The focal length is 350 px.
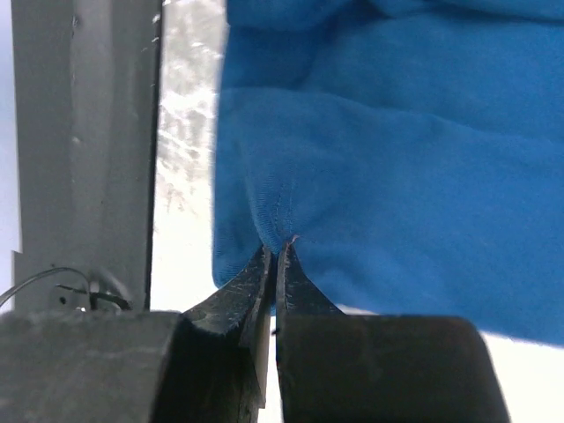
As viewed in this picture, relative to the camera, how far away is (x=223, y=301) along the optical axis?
8.5cm

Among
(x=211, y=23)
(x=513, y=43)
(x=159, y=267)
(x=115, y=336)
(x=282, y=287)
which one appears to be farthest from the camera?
(x=159, y=267)

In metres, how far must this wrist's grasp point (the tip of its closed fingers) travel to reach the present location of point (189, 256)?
0.11

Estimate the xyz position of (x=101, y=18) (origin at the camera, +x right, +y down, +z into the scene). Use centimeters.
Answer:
(-12.4, -12.7, 22.7)

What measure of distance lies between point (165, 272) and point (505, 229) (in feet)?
0.70

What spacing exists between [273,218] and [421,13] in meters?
0.13

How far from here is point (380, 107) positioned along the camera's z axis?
0.19 m

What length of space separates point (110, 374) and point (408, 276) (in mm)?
175

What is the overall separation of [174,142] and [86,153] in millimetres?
72

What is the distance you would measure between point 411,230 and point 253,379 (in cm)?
14.2

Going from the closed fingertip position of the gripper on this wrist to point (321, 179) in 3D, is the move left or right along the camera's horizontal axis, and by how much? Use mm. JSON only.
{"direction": "right", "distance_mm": 23}

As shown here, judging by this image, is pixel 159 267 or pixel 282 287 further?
pixel 159 267

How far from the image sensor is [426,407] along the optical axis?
2.9cm

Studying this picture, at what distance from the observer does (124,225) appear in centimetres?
24.8

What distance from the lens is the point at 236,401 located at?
0.06 metres

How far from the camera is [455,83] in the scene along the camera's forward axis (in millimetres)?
178

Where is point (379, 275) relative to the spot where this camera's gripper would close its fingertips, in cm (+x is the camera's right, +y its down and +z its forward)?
(5.3, 1.6, 3.5)

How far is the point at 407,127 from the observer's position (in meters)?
0.18

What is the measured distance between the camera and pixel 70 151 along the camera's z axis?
24.9cm

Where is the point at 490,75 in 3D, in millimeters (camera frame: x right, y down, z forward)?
(101, -67, 172)

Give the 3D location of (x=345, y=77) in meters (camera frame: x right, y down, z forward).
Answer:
(0.032, -0.074, 0.193)

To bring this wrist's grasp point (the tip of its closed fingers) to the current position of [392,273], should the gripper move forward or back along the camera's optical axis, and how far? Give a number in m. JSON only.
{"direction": "forward", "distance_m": 0.036}

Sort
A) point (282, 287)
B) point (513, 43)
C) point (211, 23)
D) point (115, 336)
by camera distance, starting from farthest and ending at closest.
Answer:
1. point (211, 23)
2. point (513, 43)
3. point (282, 287)
4. point (115, 336)

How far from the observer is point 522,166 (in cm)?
17.1

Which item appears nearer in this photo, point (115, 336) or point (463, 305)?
point (115, 336)

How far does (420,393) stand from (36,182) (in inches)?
12.26
